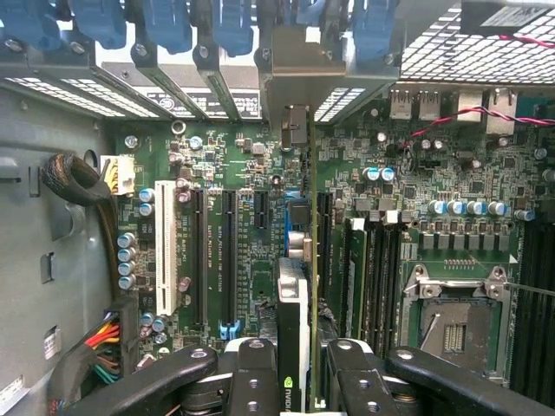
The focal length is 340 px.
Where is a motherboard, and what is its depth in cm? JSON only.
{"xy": [421, 216], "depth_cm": 22.9}
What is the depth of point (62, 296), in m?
0.18
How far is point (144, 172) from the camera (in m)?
0.22
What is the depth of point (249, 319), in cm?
23.3
